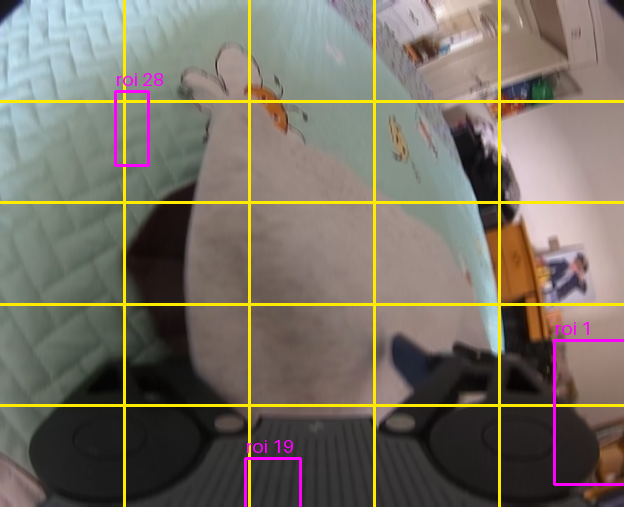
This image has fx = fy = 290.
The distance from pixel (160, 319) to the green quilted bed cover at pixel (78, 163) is 8.0 cm.
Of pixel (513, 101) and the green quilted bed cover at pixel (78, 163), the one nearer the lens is the green quilted bed cover at pixel (78, 163).
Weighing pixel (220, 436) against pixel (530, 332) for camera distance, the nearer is pixel (220, 436).
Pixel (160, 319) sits 10.8 cm from the camera.
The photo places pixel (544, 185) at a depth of 182.6 cm.
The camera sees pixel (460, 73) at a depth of 228.3 cm.
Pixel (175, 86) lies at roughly 13.9 cm from the camera.
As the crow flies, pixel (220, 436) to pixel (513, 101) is 340.7 cm.
